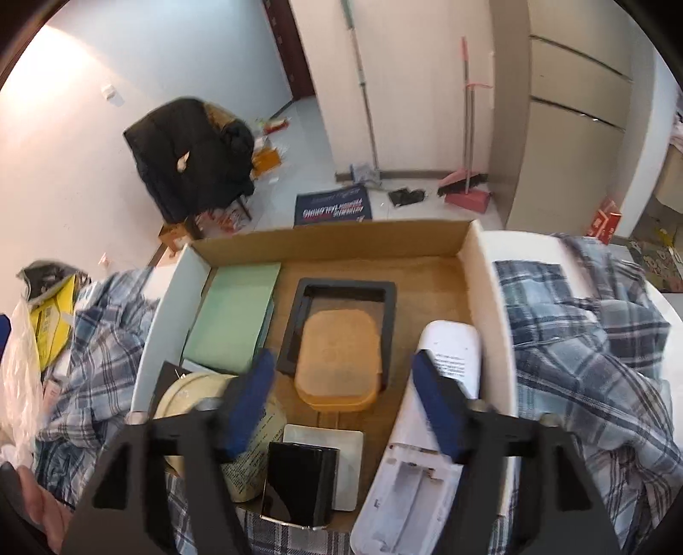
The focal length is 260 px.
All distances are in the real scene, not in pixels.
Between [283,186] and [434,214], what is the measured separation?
105.0cm

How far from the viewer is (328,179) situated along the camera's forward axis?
1.639 m

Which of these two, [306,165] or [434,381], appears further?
[306,165]

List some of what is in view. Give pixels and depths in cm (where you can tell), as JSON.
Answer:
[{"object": "plaid cloth", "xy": [588, 350]}, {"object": "black case", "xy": [299, 487], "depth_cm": 8.7}, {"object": "cardboard box", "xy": [333, 246], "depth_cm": 19.6}, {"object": "cream jar", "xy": [192, 393], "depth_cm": 10.4}, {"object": "orange lid", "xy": [339, 363], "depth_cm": 13.2}, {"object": "white tile", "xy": [341, 444]}]

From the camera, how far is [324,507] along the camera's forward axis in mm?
84

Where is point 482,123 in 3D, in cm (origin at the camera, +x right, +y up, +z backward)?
(74.3, 84.4, -103.1)

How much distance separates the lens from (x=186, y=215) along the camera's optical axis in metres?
1.263

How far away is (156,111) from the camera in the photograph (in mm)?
811

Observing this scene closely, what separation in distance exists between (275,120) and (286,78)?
1146mm

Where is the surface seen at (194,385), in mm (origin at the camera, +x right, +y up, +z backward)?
(-72, -50, -109)

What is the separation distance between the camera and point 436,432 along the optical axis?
7.1cm

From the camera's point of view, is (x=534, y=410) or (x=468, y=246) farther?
(x=468, y=246)

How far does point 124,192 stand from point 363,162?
5.179ft

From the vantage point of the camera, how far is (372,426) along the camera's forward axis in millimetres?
139

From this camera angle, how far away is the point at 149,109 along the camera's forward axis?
1195 mm

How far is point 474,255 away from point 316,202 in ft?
4.694

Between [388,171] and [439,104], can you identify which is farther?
[388,171]

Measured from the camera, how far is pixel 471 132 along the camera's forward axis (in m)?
0.934
